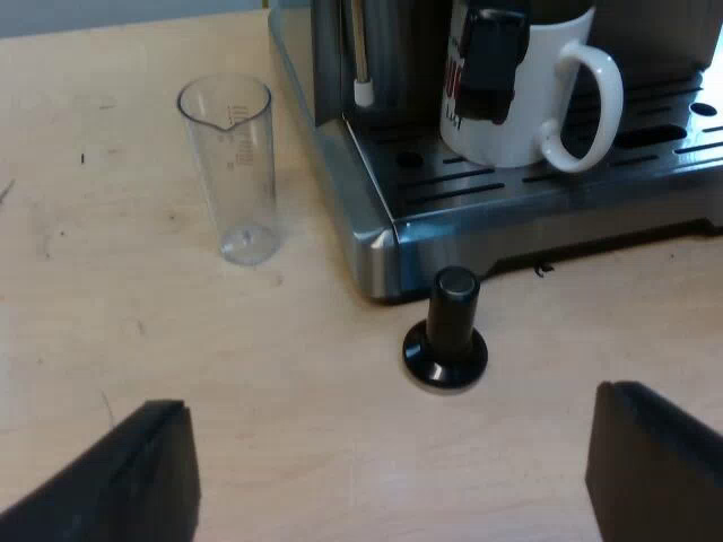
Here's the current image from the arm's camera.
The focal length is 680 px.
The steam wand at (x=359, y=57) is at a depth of 41.6 centimeters.
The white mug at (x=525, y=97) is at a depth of 39.6 centimeters.
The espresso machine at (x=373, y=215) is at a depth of 40.7 centimeters.
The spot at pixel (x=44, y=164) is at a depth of 51.4 centimeters.
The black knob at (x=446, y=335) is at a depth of 36.7 centimeters.
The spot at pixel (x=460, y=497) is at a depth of 34.6 centimeters.
